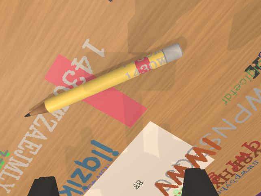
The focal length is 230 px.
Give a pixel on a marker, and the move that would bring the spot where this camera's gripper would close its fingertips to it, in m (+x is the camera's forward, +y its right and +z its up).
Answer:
(110, 79), offset (0.065, -0.011, 0.056)

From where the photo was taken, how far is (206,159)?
23.2 centimetres

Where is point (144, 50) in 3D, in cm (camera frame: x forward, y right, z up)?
(17.3, 1.0, 3.6)

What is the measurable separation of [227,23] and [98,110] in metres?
0.122

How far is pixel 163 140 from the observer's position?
0.709 ft

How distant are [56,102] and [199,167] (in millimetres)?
159

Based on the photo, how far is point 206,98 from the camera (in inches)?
7.81

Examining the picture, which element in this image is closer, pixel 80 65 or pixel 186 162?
pixel 80 65

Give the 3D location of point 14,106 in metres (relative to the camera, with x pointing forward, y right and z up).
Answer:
(0.185, -0.096, -0.007)

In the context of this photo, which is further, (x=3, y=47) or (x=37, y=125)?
(x=37, y=125)

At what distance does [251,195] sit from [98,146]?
7.55 inches

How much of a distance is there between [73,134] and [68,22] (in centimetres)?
9.8

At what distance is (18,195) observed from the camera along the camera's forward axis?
23.3cm

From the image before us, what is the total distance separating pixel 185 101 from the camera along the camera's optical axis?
0.197m

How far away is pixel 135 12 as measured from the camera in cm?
15.9

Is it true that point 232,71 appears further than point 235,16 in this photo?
Yes

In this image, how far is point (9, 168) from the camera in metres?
0.216

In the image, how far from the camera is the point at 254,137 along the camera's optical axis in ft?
0.735
